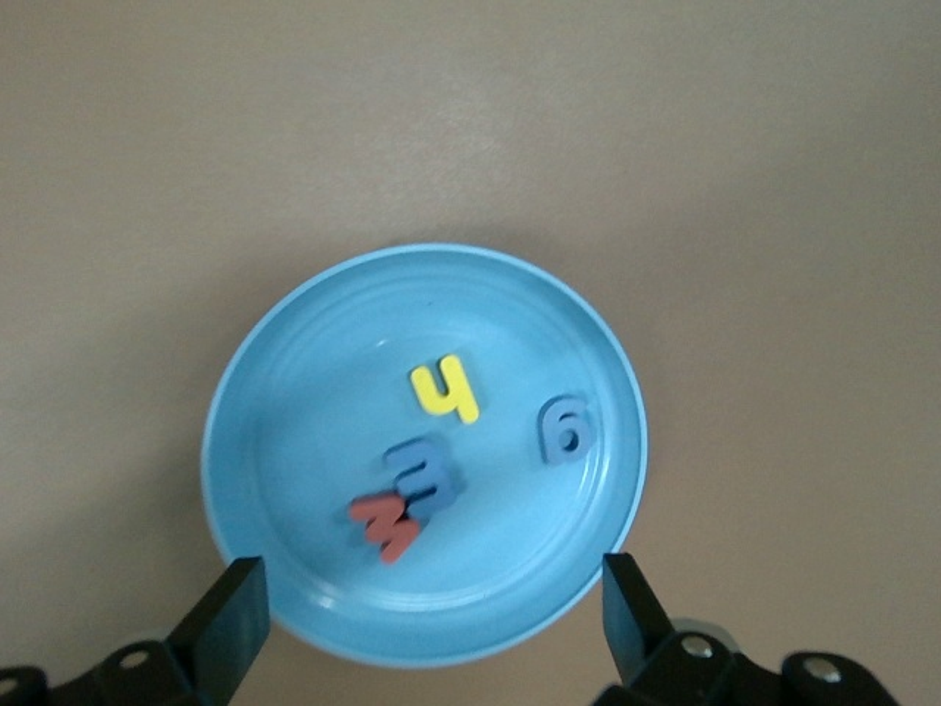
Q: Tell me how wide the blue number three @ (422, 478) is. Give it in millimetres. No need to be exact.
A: 26 millimeters
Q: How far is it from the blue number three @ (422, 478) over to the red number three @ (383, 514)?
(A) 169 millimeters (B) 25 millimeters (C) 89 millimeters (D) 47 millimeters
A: B
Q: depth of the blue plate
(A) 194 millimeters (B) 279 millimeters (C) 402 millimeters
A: B
